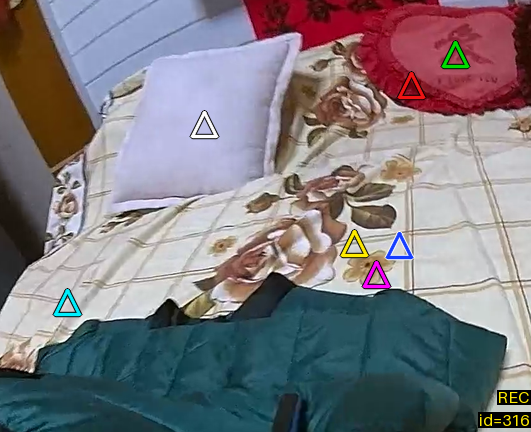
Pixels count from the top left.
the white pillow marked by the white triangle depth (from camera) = 30.2 in.
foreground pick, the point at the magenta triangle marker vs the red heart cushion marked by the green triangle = The point at the magenta triangle marker.
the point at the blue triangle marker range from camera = 16.0 in.
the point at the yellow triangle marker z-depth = 17.4 in.
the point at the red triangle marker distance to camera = 32.9 in.
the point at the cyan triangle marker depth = 23.8 in.
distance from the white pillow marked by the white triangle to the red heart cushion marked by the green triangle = 22.6 in.
